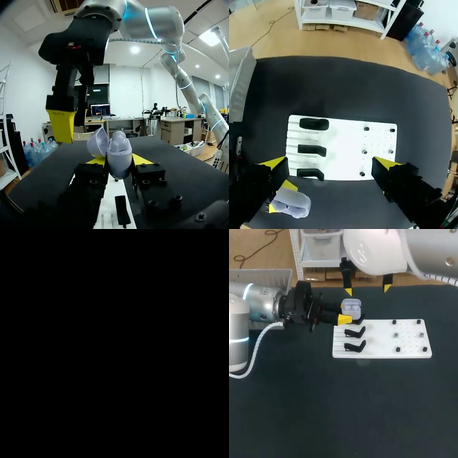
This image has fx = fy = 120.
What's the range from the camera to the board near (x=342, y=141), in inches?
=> ~11.0 in.
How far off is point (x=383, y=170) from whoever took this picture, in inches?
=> ~3.2 in.
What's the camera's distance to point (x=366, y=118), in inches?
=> ~12.1 in.
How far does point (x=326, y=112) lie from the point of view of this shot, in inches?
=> ~11.6 in.
